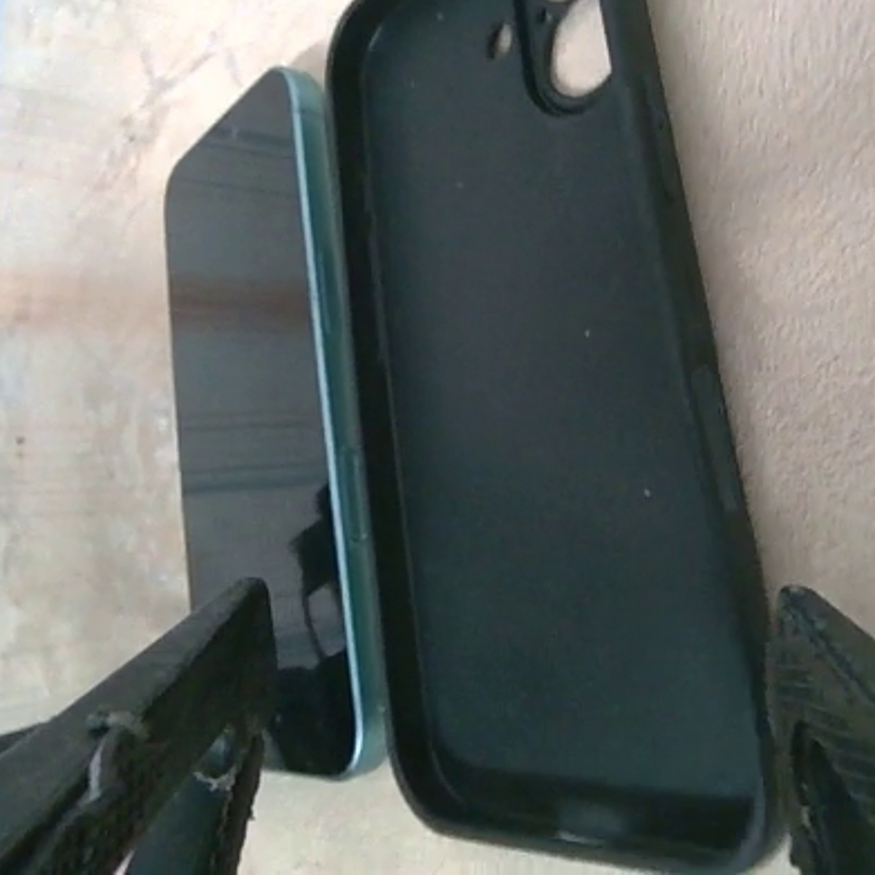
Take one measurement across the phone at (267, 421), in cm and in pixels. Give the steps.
Physical span: about 14.6 cm
Opposite edges: (239, 100), (298, 771)
Apparent span = sqrt((298 - 239)^2 + (771 - 100)^2) = 674 px
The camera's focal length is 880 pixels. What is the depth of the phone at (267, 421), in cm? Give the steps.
Distance = focal length * physical span / apparent span = 880 * 14.6 / 674 = 19.1 cm
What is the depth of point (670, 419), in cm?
11.9
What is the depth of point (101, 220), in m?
0.30
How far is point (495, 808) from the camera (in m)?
0.14
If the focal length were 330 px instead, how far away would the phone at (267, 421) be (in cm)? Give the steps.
Distance = focal length * physical span / apparent span = 330 * 14.6 / 674 = 7.1 cm
